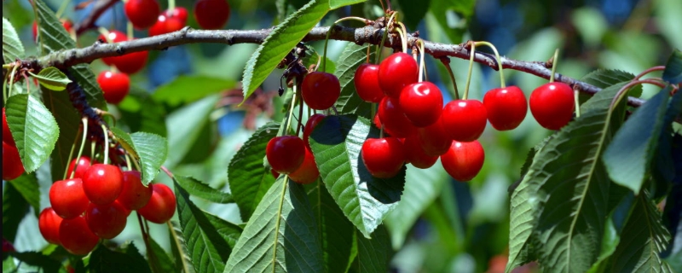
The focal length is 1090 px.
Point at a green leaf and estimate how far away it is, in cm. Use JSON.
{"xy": [353, 171], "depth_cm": 46.1}
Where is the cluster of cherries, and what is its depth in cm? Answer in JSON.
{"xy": [100, 204], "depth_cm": 49.3}
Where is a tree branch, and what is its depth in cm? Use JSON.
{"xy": [315, 34], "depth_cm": 48.4}
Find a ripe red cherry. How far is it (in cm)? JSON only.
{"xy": [552, 105], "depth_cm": 44.6}
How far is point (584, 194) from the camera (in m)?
0.424
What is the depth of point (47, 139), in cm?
48.2
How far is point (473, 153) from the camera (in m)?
0.474
